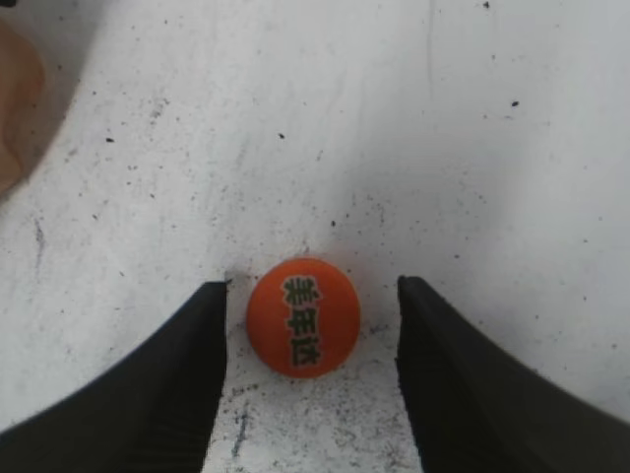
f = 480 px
The up/down move of the end effector in its own frame that lines it up with the cap at pixel (302, 316) is 0.2cm up.
